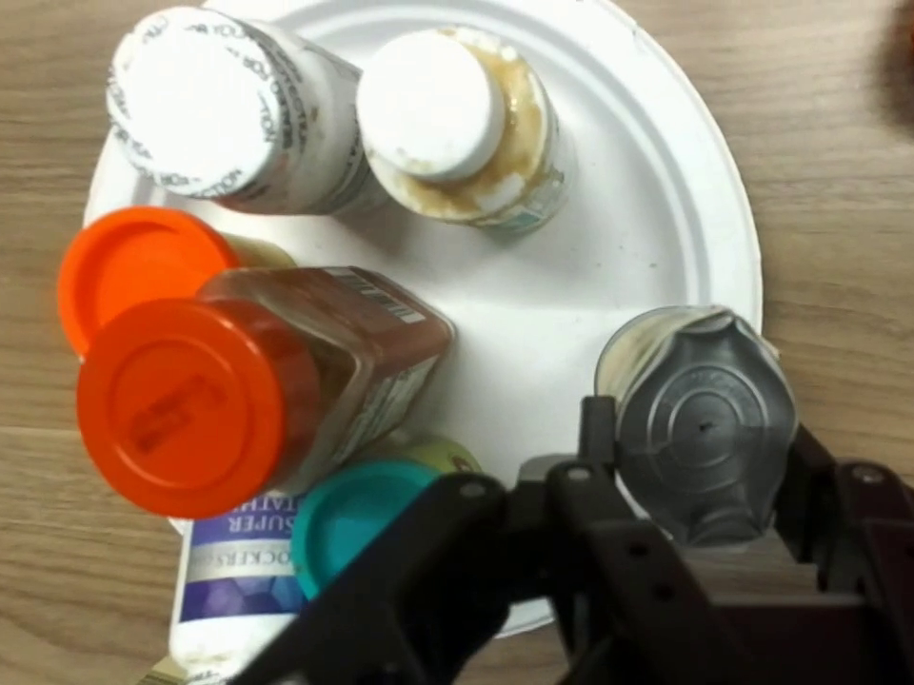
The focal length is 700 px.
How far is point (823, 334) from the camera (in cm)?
22.0
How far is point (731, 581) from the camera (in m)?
0.234
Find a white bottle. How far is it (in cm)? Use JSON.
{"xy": [470, 148], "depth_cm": 13.1}
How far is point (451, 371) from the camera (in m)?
0.237
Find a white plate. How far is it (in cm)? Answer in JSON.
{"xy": [644, 248], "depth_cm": 22.2}
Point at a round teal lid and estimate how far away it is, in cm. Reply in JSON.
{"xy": [365, 496], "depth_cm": 18.8}
